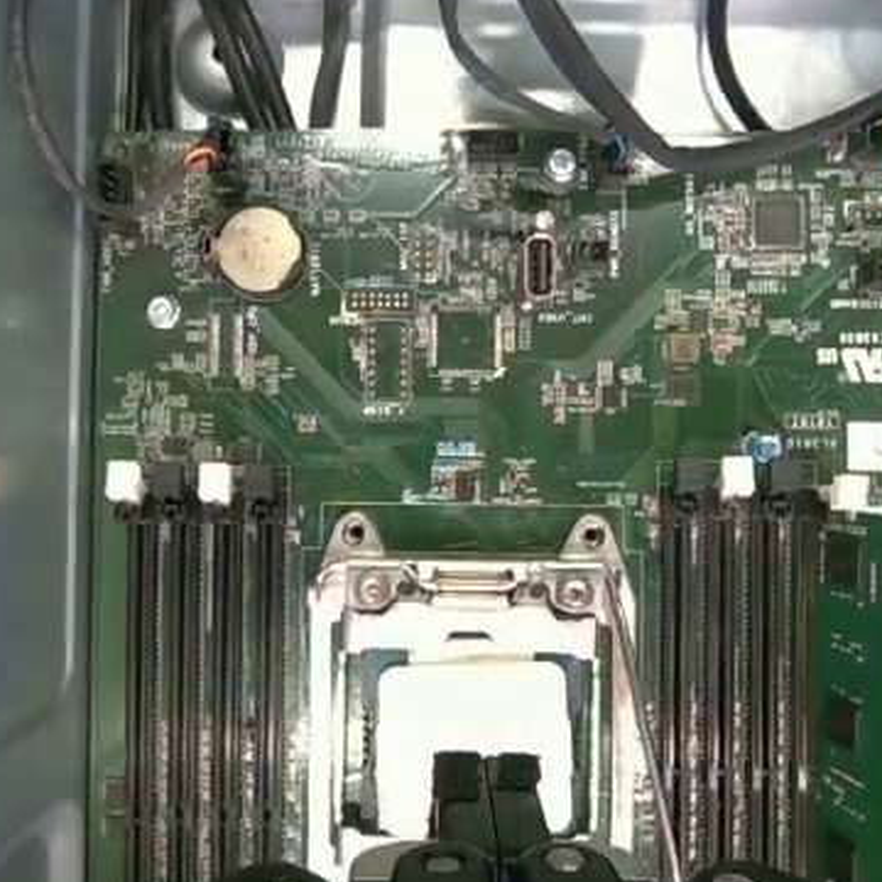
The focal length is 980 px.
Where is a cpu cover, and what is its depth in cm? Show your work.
Pixel: (461, 586)
Endpoints: (307, 697), (642, 704)
Size in the image = √((642 - 307)² + (704 - 697)²) = 335 px
Actual size ≈ 7.8 cm
Depth = focal length × actual size / size in the image = 980 × 7.8 / 335 = 22.8 cm
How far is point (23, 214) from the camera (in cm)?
19.9
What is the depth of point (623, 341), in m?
0.229
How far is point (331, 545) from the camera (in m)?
0.228
